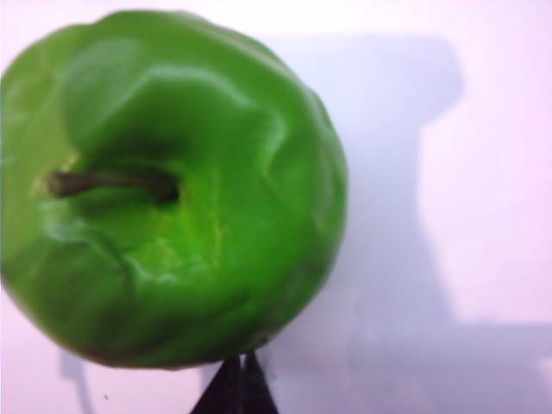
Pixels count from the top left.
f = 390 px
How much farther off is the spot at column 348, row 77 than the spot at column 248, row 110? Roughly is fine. Something like 7 cm.
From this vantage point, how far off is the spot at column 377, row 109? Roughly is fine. About 13 cm.
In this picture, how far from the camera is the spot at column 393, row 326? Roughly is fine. About 14 cm from the camera.
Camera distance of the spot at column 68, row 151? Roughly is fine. Depth: 6 cm.
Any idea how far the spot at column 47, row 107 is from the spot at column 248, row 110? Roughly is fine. Roughly 3 cm in a straight line.
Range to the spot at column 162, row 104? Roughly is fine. It's 6 cm away.
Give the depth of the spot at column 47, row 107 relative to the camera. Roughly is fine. Its depth is about 6 cm.
